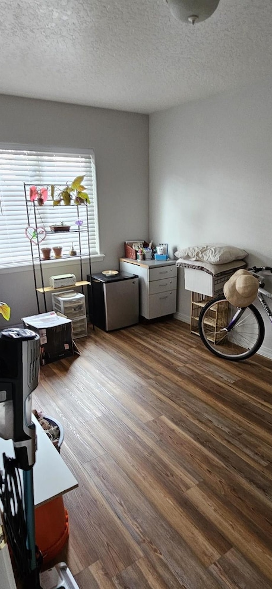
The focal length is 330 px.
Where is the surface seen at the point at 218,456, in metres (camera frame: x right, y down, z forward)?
(0.51, 0.99, 1.96)

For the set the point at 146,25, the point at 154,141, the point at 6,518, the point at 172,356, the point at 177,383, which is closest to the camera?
the point at 6,518

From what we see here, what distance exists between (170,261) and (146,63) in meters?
2.01

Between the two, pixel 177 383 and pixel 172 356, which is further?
pixel 172 356

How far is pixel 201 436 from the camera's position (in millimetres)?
2135

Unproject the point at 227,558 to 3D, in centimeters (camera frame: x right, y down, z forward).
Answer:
(40, 116, 136)

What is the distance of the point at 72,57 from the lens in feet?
8.19

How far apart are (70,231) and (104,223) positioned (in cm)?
45

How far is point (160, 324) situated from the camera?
4.20 m

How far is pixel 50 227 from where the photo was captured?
373 cm

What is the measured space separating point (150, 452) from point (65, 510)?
663mm

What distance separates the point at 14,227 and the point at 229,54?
2492mm

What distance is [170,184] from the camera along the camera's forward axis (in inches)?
167

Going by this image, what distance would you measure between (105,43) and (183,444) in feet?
8.55

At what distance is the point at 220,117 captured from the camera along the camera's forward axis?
346cm

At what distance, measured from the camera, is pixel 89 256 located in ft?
13.4

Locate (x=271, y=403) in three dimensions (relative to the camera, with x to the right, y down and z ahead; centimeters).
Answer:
(103, 84, 249)

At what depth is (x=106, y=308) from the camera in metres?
3.87

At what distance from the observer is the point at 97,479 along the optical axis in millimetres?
1785

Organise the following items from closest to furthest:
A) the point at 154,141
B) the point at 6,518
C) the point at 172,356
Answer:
the point at 6,518
the point at 172,356
the point at 154,141

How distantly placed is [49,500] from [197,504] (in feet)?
2.86

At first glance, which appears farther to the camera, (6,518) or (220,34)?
(220,34)

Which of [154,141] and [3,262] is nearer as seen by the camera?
[3,262]
